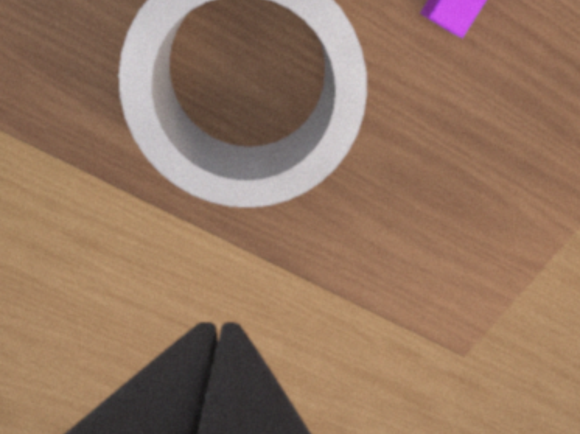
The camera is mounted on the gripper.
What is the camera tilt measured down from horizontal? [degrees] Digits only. 65
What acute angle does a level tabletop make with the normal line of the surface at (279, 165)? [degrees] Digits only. 1
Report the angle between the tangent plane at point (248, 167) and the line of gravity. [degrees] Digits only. 0
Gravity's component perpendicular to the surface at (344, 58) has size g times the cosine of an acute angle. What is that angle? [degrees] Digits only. 0
